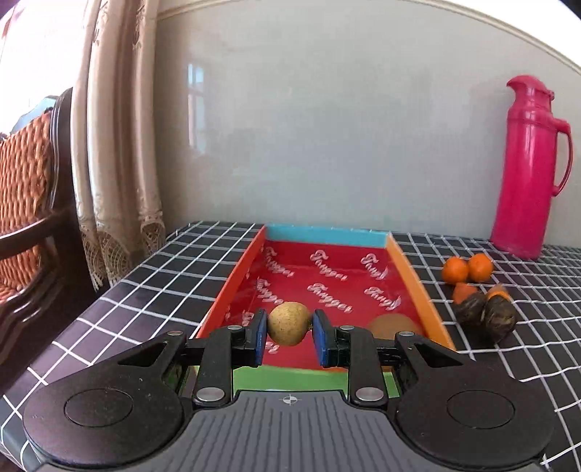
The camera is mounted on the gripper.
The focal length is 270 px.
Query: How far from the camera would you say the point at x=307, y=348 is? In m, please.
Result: about 0.229 m
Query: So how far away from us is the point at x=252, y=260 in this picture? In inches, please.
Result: about 11.8 in
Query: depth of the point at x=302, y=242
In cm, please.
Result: about 36.3 cm
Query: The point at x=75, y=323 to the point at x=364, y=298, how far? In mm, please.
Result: about 343 mm
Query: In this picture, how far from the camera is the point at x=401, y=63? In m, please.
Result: about 0.423 m
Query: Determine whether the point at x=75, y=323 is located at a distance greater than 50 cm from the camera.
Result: nope
